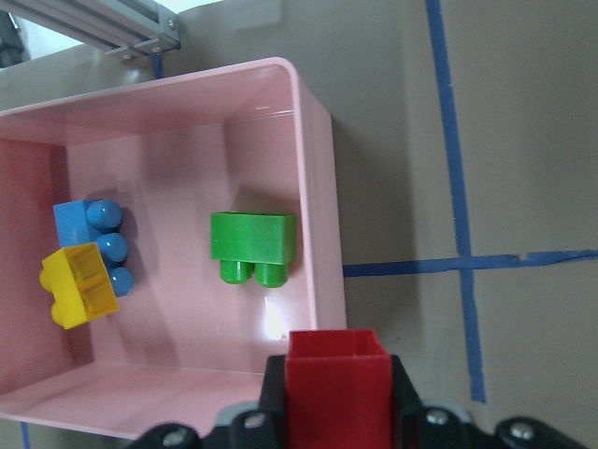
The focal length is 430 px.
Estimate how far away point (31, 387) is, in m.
0.39
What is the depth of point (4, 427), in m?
0.51
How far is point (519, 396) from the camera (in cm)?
31.4
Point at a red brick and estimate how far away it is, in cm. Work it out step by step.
Pixel: (336, 378)
Edge pixels: (285, 389), (392, 389)
Span in pixels = 392 - 285 = 107 px
Physical span ≈ 3.3 cm
Depth = focal length · physical span / span in pixels = 430 · 3.3 / 107 = 13.3 cm
